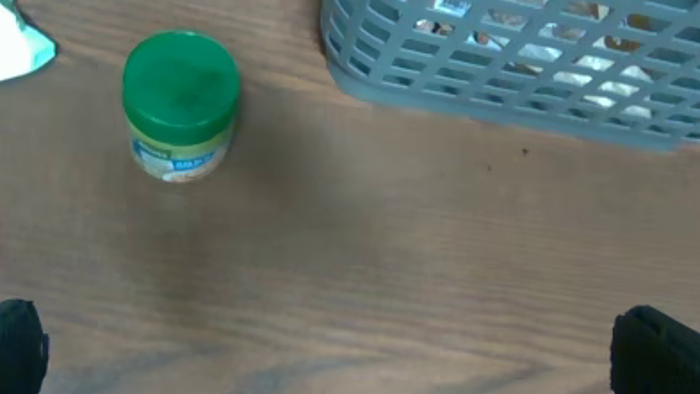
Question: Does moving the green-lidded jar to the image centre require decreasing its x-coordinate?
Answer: no

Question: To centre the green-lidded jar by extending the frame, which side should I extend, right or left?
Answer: left

